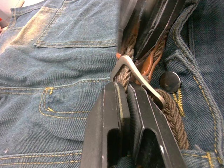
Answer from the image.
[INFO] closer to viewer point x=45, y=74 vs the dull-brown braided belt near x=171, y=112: the dull-brown braided belt near x=171, y=112
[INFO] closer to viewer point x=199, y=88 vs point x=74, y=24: point x=199, y=88
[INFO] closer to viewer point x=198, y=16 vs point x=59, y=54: point x=198, y=16
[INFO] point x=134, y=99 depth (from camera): 0.070 m
